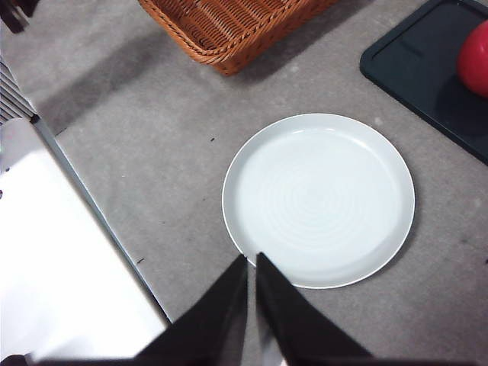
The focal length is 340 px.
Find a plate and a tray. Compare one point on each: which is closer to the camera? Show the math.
Plate: at (319, 199), depth ≈ 35.3 cm
Tray: at (428, 62), depth ≈ 39.4 cm
Comparison: 35.3 < 39.4
Closer to the camera: plate
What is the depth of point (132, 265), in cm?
37.0
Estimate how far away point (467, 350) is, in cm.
28.0
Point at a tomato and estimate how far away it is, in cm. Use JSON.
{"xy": [476, 59], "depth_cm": 32.8}
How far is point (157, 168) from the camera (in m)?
0.408
